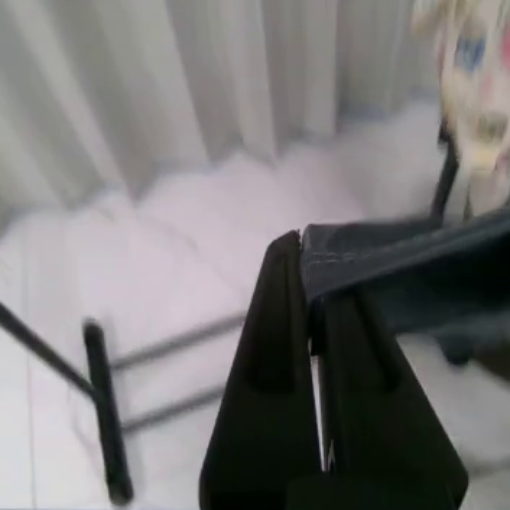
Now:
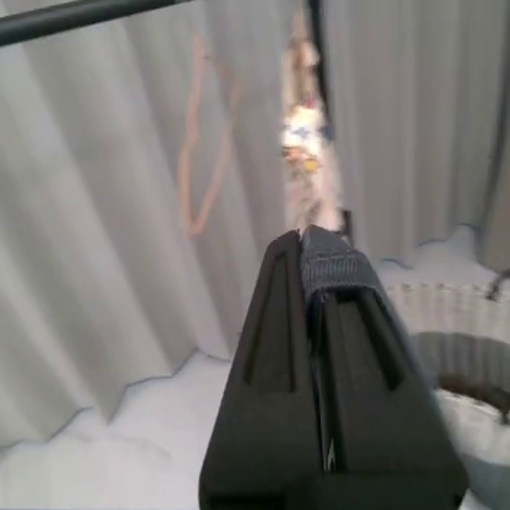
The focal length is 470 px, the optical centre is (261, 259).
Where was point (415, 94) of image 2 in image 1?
out of view
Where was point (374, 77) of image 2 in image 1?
out of view
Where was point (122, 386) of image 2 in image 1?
[151, 163]
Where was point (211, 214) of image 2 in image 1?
out of view
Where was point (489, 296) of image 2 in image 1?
out of view
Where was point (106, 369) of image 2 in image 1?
[137, 142]
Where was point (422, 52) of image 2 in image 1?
out of view
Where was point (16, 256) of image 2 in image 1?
out of view
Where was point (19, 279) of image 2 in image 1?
[40, 0]
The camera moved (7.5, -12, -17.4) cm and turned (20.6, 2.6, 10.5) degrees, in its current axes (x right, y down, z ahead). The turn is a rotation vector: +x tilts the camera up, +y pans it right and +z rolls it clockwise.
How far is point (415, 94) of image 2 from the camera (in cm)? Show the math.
Match in image 1: out of view, so can't triangulate
Estimated depth ≈ 147.0 cm
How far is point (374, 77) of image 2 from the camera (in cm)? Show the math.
Match in image 1: out of view, so can't triangulate
Estimated depth ≈ 136.5 cm
